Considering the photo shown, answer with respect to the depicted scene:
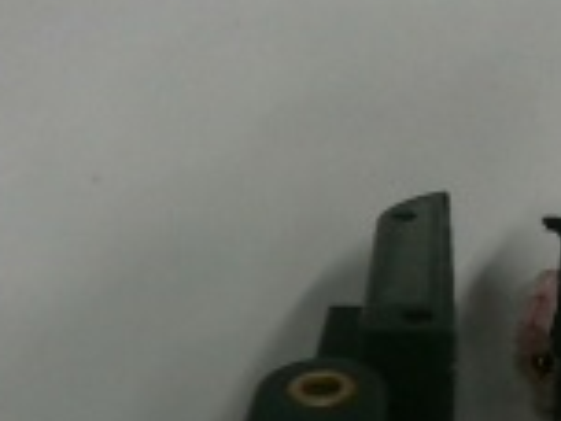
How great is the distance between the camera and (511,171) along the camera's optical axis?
0.119 m

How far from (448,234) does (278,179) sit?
41 mm

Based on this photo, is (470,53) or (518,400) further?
(470,53)

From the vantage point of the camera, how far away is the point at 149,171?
0.416 feet

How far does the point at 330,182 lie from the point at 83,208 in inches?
1.43

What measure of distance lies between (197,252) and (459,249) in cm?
3.8

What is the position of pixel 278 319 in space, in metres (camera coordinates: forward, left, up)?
(0.112, 0.000, -0.015)

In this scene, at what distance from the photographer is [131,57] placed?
0.453 ft

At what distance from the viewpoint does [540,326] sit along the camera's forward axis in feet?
0.333

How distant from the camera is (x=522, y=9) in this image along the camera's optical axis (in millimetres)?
133

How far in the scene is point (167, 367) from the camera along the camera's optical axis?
0.111 meters

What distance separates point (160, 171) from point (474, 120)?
1.92 inches

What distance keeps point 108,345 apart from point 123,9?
0.060m

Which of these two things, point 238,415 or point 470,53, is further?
point 470,53

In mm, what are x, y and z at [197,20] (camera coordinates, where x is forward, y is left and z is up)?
(140, 13, 32)

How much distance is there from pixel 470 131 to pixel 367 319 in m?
0.059

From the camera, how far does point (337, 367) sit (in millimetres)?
68

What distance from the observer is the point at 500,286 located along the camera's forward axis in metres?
0.110

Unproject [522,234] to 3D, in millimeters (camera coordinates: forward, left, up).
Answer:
(113, -35, -3)

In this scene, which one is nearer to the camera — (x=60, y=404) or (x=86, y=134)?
(x=60, y=404)

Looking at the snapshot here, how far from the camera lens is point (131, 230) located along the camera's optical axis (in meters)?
0.122
